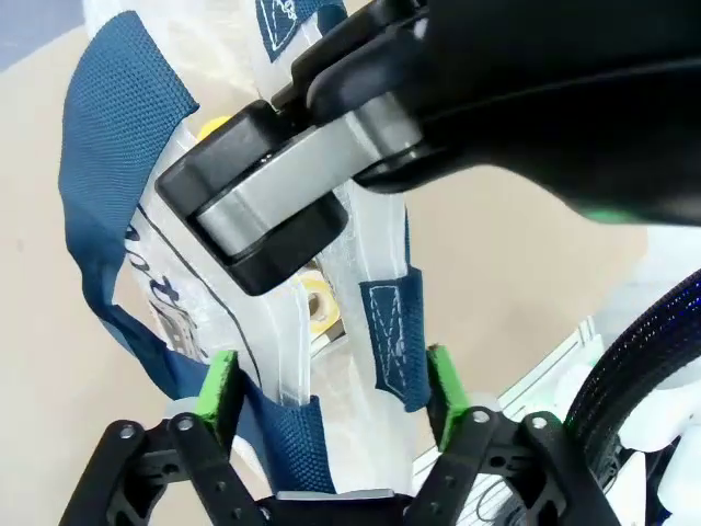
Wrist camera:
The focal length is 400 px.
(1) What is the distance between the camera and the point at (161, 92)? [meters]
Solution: ~0.078 meters.
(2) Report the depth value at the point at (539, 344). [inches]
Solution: ~19.0 inches.
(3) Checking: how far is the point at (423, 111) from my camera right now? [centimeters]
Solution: ~5.0 centimeters.
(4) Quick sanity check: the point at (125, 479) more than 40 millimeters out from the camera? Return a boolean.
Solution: True
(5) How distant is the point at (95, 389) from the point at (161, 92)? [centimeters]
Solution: ~35.4 centimeters.
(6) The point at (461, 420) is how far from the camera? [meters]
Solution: ~0.100 meters.
